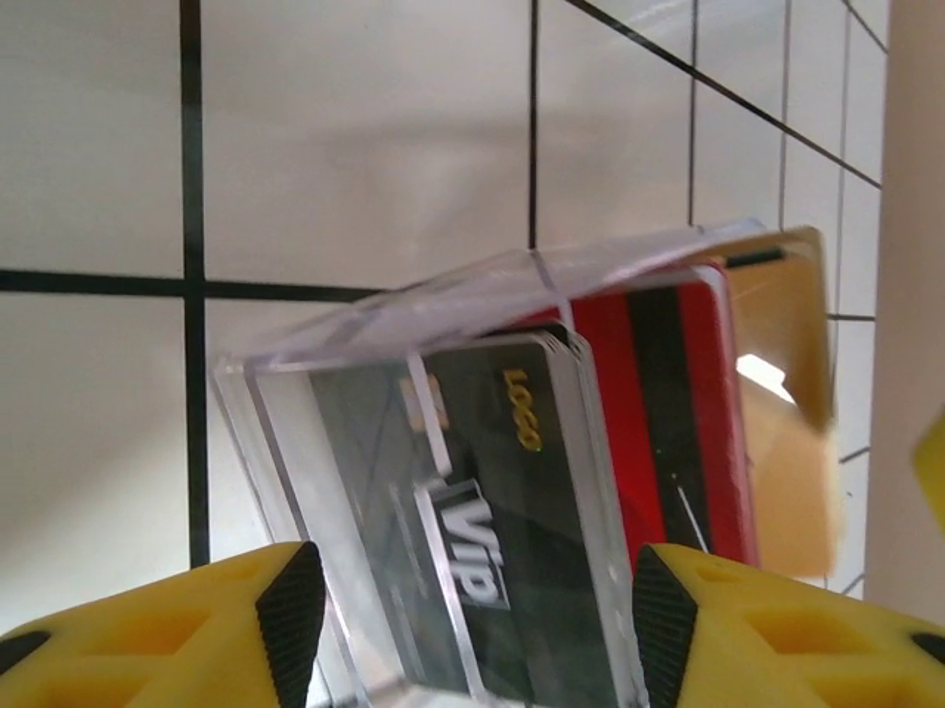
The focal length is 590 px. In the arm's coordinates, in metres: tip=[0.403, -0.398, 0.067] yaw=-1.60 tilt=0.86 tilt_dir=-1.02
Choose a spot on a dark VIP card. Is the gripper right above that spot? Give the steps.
Dark VIP card: at (502, 488)
Going straight down, the gripper lands at: (307, 500)
Error right in the picture ≈ 0.017 m
Error up in the picture ≈ 0.007 m
Picture right, in the arm's axes = (cos(yaw), sin(yaw)) = (cos(-1.60), sin(-1.60)) = (-0.029, -1.000)
Picture up, in the arm's axes = (-sin(yaw), cos(yaw)) = (1.000, -0.029)
Move = error right × picture right + error up × picture up = 0.017 × (-0.029, -1.000) + 0.007 × (1.000, -0.029) = (0.007, -0.017) m
Goal = tip + move = (0.403, -0.398) + (0.007, -0.017) = (0.410, -0.415) m
Distance to move = √(0.007² + (-0.017)²) = 0.018 m
Lined up (within 0.02 m)? 0.018 < 0.02, so yes
